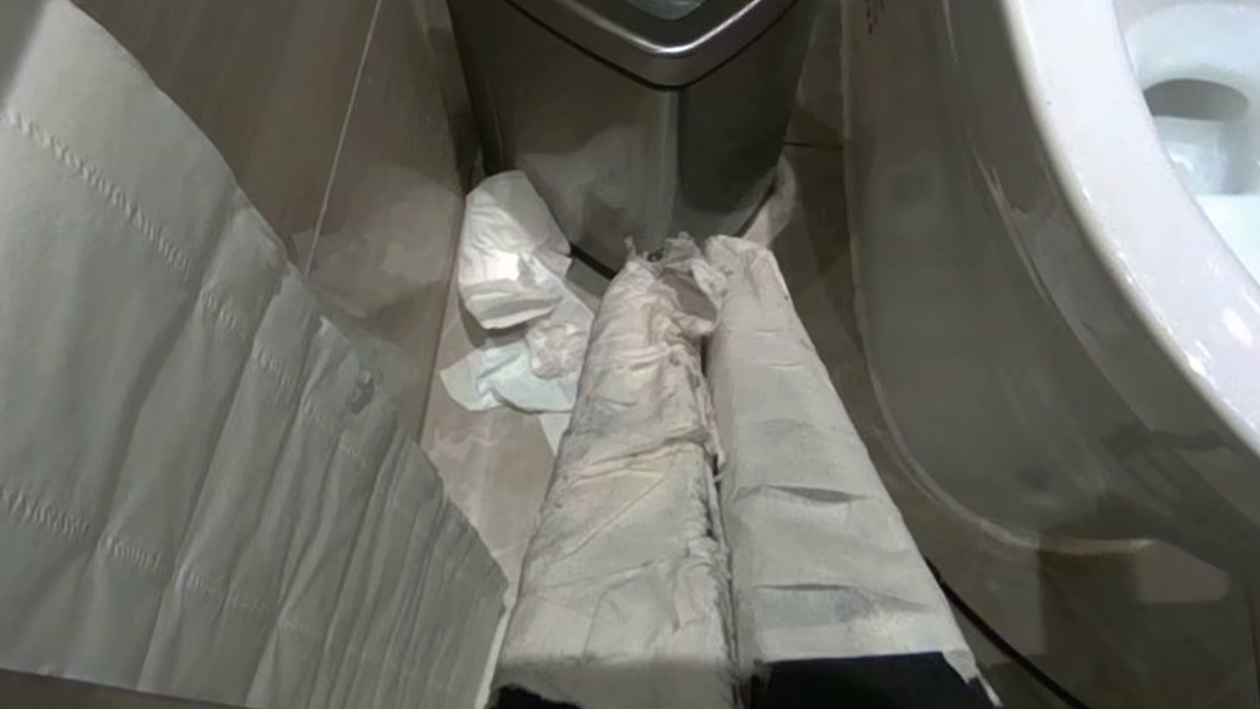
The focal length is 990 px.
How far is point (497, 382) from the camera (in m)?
0.771
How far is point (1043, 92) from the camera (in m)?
0.376
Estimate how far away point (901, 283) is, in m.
0.716
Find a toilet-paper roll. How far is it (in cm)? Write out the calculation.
Pixel: (12, 443)
Opposite edges: (14, 669), (111, 41)
Size in the image = √((111 - 14)² + (669 - 41)²) = 635 px
Physical size ≈ 10.3 cm
Distance from the camera = focal length · physical size / size in the image = 990 · 10.3 / 635 = 16.1 cm
